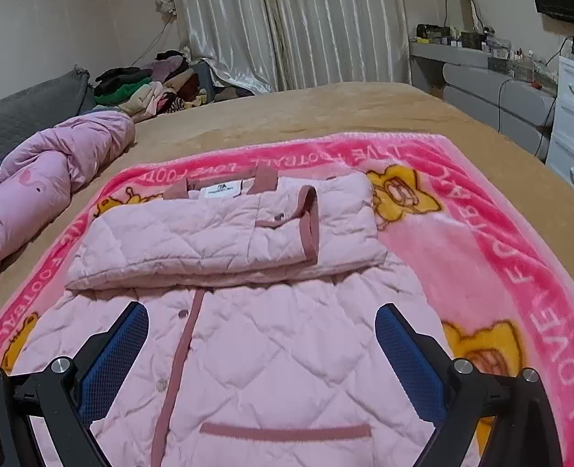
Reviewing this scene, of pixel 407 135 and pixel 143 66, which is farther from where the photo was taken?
pixel 143 66

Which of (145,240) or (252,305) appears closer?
(252,305)

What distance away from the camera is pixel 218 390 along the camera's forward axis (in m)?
0.225

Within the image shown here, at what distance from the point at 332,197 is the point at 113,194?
0.569 metres

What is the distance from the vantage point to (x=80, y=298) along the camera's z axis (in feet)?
1.136

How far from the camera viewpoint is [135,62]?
2.104 meters

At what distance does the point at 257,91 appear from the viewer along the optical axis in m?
2.218

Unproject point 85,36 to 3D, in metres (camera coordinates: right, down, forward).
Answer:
(-1.756, -1.784, 1.550)

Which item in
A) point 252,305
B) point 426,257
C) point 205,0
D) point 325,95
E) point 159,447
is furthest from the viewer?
point 205,0

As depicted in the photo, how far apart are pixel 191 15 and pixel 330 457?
294.5cm

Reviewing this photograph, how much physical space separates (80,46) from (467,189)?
2.810 m

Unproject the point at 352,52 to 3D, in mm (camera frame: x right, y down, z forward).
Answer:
(662, -1692, 2212)

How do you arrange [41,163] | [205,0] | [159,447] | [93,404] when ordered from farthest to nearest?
[205,0] → [41,163] → [159,447] → [93,404]

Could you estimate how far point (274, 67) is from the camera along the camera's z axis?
222.8cm

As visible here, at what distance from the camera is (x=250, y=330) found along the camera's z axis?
28.0 centimetres

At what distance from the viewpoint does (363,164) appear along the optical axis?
58.6cm

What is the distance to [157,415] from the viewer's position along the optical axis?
0.652 feet

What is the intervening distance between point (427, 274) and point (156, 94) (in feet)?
6.638

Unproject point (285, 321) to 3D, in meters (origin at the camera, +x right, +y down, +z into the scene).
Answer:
(0.000, 0.092, 0.285)

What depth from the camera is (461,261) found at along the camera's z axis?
0.327 metres

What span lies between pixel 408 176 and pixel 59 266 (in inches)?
30.40

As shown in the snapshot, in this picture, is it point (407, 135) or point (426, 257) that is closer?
point (426, 257)

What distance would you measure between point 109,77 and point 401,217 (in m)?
2.154
